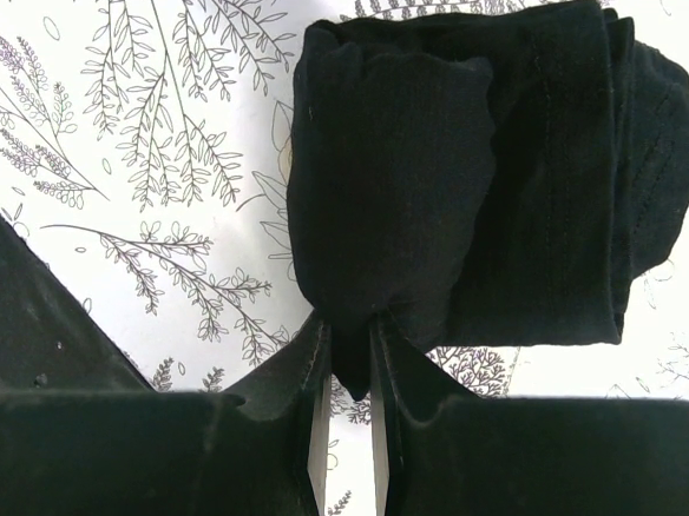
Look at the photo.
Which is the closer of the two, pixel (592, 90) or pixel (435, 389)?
pixel (435, 389)
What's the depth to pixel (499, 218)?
about 11.9 centimeters
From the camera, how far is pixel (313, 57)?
about 11.4 centimeters
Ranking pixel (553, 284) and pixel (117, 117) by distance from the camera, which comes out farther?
pixel (117, 117)
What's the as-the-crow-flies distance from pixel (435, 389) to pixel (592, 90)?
about 7.9 centimeters
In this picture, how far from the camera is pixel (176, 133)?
about 15.9 centimeters
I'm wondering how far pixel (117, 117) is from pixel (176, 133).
about 2.2 centimeters
